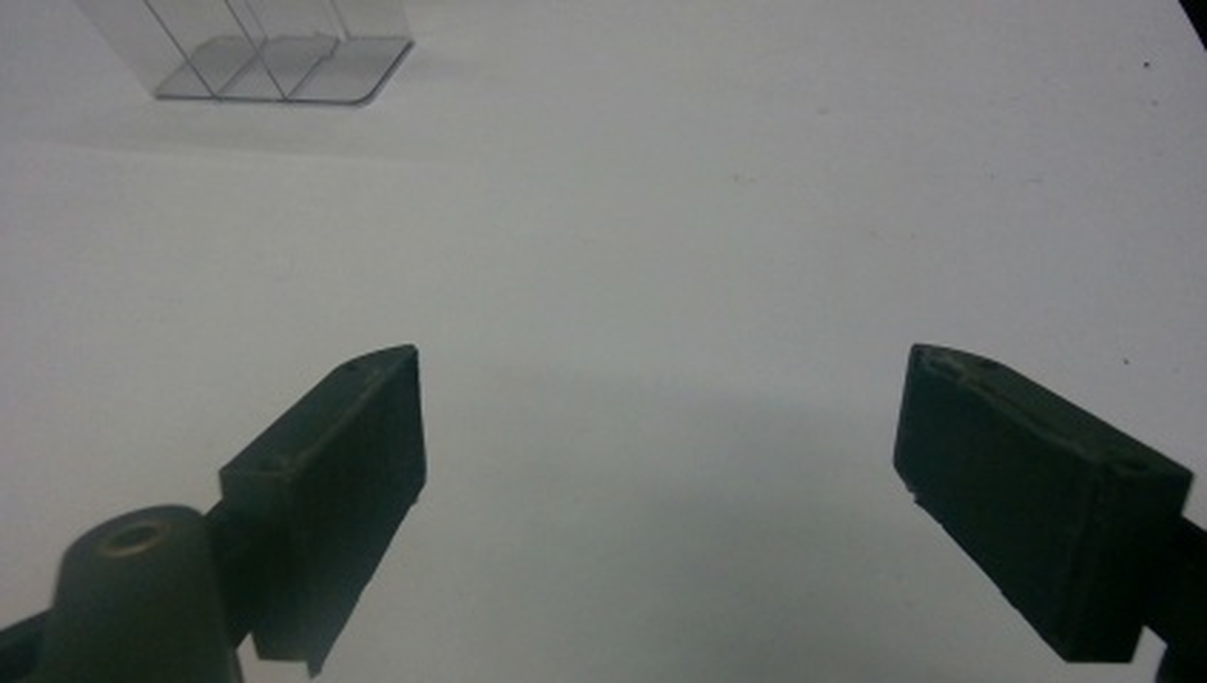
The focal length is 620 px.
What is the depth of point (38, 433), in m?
0.195
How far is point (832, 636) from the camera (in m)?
0.137
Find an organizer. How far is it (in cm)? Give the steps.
Pixel: (232, 49)
Opposite edges: (118, 52), (405, 52)
Apparent size = 405 − 118 = 287 px
True size ≈ 13.3 cm
Depth = focal length × true size ÷ apparent size = 620 × 13.3 ÷ 287 = 28.7 cm
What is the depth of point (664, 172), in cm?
23.4
